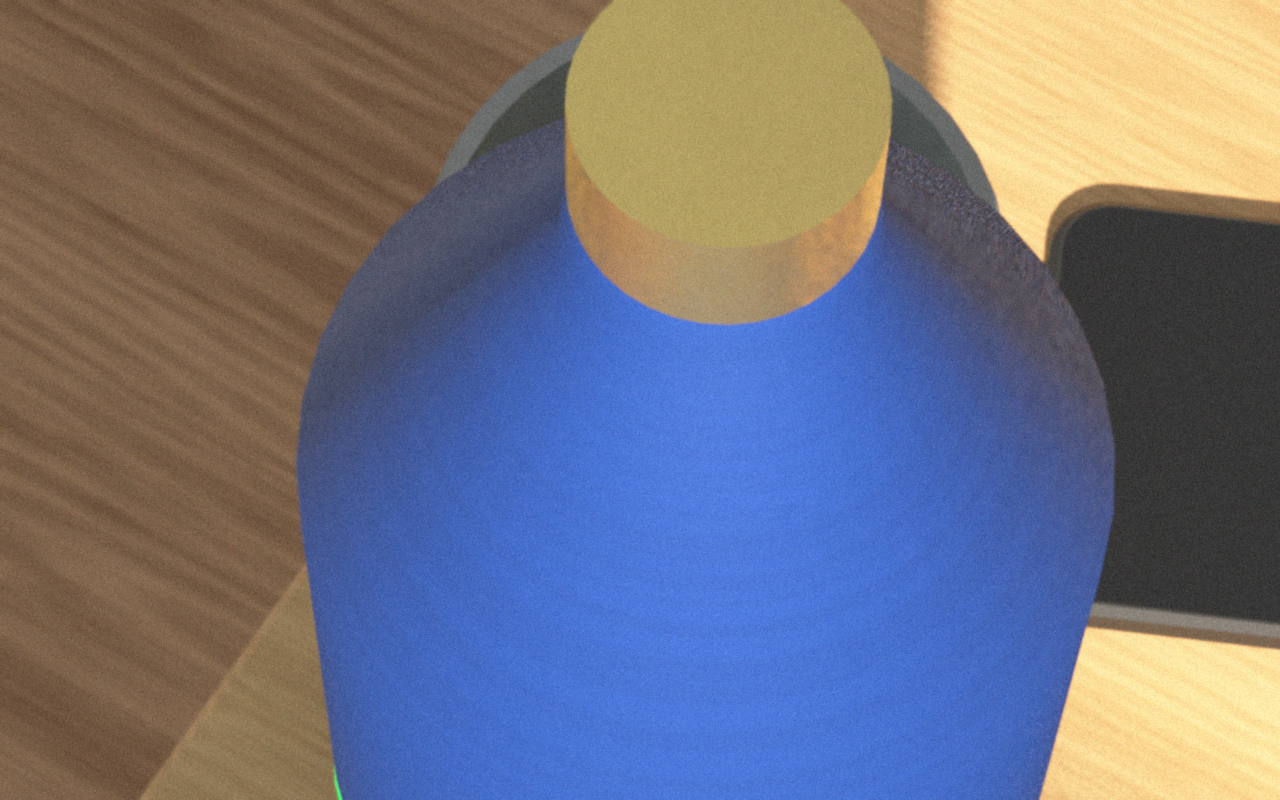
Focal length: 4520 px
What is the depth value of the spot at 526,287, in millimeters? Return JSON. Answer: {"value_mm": 442}
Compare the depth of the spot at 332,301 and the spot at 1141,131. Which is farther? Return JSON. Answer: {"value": "spot at 332,301"}
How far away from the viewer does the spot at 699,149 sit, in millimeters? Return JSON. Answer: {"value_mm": 413}
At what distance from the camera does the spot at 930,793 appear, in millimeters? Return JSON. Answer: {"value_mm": 473}
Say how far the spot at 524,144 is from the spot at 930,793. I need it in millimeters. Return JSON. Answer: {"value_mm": 81}
